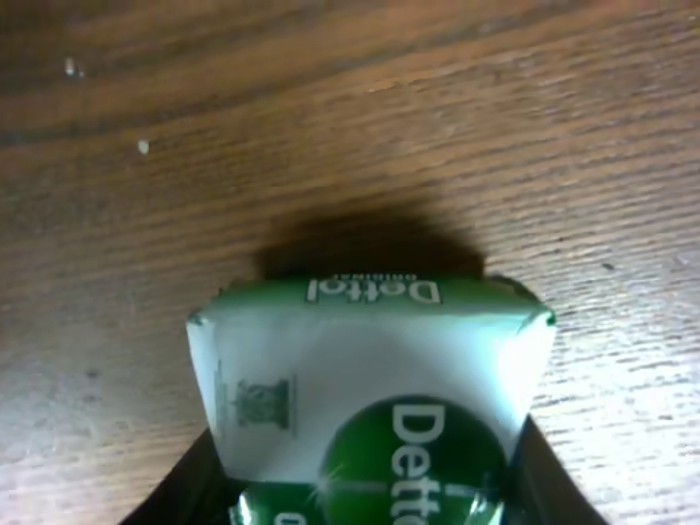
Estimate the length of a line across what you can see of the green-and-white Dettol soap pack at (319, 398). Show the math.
Actual size: about 4.9 cm
Opposite edges: (203, 398), (531, 398)
Size in pixels = 531 - 203 = 328 px
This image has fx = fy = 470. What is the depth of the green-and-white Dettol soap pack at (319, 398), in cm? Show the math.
Distance = focal length * actual size / size in pixels = 470 * 4.9 / 328 = 7.0 cm
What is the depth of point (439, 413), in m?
0.068
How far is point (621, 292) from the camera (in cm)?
9.4
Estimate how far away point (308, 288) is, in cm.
7.4
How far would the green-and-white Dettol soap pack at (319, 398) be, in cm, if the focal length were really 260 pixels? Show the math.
Distance = focal length * actual size / size in pixels = 260 * 4.9 / 328 = 3.9 cm
